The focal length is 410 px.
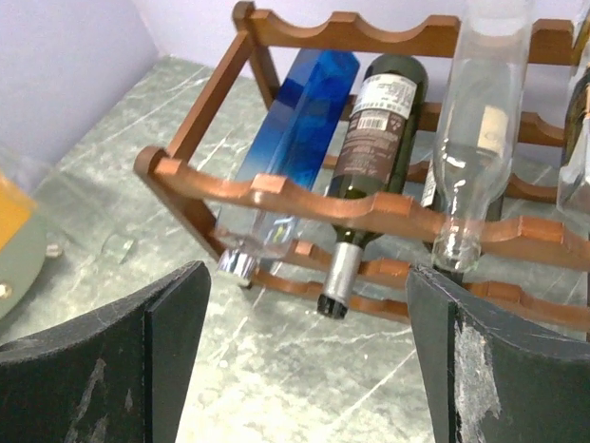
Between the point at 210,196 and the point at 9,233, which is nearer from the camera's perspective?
the point at 210,196

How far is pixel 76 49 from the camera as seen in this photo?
30.76 inches

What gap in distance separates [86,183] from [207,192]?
49.1cm

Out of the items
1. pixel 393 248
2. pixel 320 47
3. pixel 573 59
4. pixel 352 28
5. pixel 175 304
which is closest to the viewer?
pixel 175 304

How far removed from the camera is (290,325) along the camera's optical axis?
0.530 meters

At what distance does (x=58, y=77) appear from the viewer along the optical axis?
77.2cm

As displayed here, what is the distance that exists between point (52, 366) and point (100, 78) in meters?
0.895

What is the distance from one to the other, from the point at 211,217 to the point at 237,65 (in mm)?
164

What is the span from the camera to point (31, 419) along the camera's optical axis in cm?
6.5

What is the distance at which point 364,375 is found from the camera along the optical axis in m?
0.477

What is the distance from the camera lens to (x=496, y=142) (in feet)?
0.888

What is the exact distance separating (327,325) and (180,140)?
28.5 centimetres

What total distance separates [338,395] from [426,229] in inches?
10.81

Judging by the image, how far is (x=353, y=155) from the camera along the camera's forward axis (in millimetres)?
404

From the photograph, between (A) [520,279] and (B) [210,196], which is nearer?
(B) [210,196]

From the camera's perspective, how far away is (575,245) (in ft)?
0.820

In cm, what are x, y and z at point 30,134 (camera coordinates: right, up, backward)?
(-47.3, 15.6, -76.8)

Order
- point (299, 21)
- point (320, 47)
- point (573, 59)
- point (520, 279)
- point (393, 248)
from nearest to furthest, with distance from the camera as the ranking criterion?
point (573, 59), point (320, 47), point (520, 279), point (393, 248), point (299, 21)

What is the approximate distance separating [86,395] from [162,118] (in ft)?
2.558

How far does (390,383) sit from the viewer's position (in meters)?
0.466

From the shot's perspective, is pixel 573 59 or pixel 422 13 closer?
pixel 573 59

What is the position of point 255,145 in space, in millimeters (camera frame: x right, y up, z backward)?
(-42, 81, -446)

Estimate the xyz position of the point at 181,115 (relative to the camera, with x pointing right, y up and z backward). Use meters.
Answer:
(-0.210, 0.198, -0.786)
